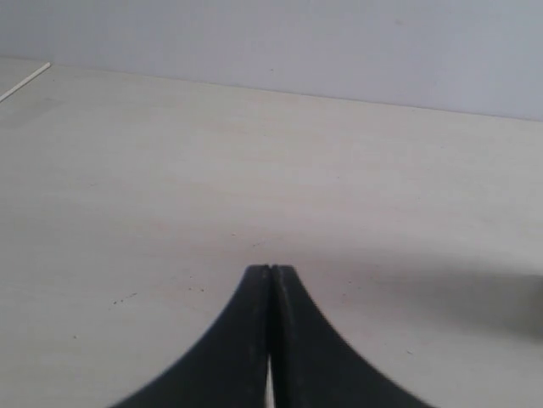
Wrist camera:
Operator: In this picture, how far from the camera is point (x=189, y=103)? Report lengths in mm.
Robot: It's about 603 millimetres away.
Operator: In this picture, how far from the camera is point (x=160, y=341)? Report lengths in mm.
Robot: Depth: 293 millimetres.
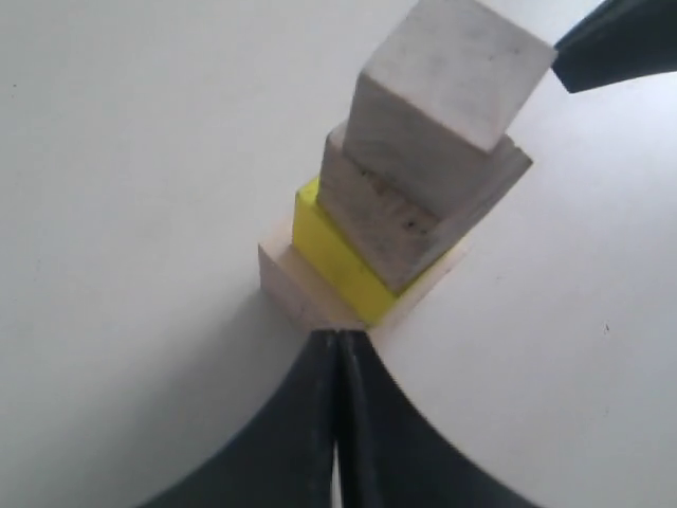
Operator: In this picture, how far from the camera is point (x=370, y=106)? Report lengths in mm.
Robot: It's about 137 millimetres away.
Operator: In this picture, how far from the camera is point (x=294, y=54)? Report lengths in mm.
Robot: Depth: 413 millimetres.
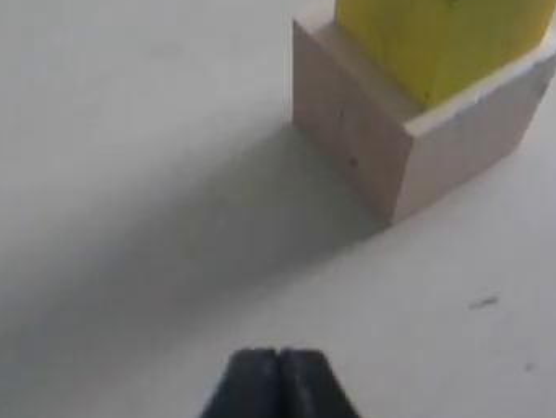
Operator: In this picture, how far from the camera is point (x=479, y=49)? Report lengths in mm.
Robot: It's about 288 millimetres away.
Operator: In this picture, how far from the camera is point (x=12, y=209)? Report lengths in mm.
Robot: Depth: 375 millimetres.
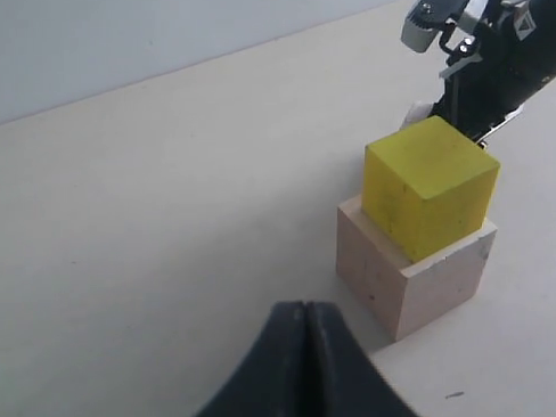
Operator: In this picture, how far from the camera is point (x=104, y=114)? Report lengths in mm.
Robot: It's about 620 millimetres away.
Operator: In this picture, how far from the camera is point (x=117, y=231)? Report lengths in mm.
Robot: Depth: 501 millimetres.
